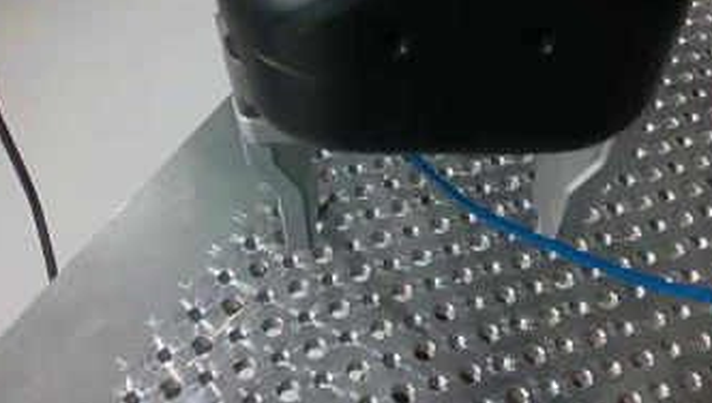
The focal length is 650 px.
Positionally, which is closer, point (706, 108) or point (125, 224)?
point (125, 224)

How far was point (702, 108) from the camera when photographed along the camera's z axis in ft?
1.140

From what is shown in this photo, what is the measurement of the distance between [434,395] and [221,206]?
12.8 cm

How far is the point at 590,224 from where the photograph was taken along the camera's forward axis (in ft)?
0.988

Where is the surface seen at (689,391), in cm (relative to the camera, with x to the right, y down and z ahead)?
(13.3, 7.6, 25.6)

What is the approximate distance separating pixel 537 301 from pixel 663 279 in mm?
59

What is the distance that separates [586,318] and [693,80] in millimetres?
173

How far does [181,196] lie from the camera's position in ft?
1.004

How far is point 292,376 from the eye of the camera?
0.257 metres

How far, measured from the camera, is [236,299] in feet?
0.907

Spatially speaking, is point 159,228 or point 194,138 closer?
point 159,228

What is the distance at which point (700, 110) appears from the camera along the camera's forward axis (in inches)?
13.62

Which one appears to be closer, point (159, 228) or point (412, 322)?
point (412, 322)

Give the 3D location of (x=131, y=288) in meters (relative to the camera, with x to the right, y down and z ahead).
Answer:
(-0.094, 0.036, 0.278)

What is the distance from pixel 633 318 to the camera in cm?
27.4

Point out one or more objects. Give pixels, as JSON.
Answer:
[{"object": "cable", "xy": [573, 256]}]

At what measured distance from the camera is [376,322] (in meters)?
0.271

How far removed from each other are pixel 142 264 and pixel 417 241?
0.120 m
